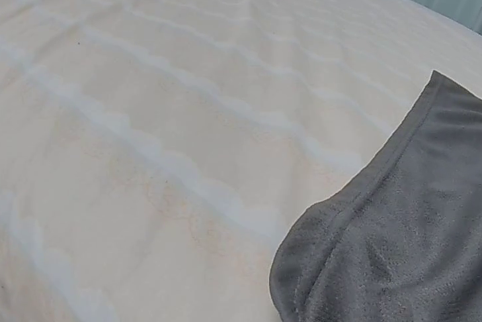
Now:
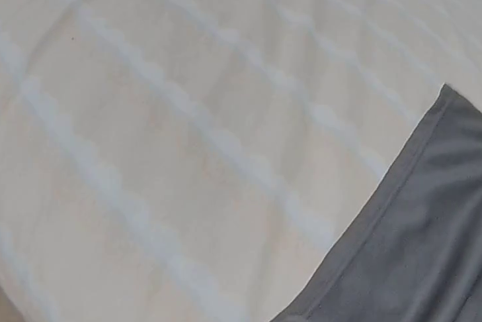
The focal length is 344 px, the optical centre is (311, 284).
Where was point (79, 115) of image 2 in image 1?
[86, 85]
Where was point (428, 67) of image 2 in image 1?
[406, 74]
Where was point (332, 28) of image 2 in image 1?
[316, 46]
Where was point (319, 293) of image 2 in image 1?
[361, 204]
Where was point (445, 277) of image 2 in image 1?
out of view
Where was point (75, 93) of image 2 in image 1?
[83, 73]
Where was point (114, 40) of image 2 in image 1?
[119, 44]
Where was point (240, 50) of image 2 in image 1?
[238, 52]
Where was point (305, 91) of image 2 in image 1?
[303, 77]
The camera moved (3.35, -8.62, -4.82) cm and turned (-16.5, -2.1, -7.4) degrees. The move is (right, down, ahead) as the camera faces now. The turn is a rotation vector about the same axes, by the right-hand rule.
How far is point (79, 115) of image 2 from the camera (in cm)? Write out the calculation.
In image 1: (86, 85)
Lens distortion: too large to triangulate
Estimated depth ≈ 19.2 cm
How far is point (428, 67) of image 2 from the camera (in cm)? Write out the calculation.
In image 1: (406, 74)
Lens distortion: too large to triangulate
Estimated depth ≈ 31.1 cm
